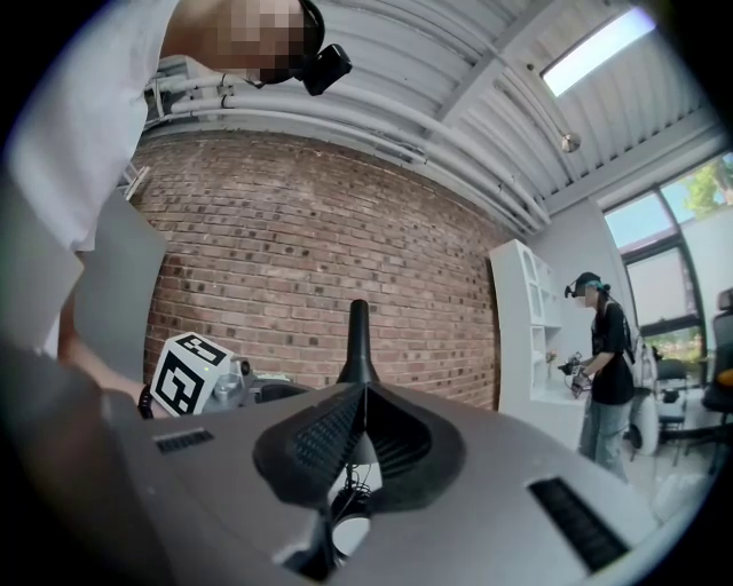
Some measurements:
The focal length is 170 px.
The distance from the camera to the spot at pixel (267,271) comes out to 28.6 inches.
From where the picture was taken, the spot at pixel (517,203) is about 55.1 inches away.
The spot at pixel (407,189) is at a depth of 46.7 inches.
Comparing how far the spot at pixel (347,172) and the spot at pixel (441,192) are from the camera, the farther is the spot at pixel (441,192).
Seen from the camera, the spot at pixel (503,318) lies at a depth of 43.8 inches.
The distance from the camera to the spot at pixel (514,385) comes out to 36.3 inches.
Measured in 3D, the distance from the spot at pixel (503,318) to the spot at pixel (517,203) is 52.8 inches.
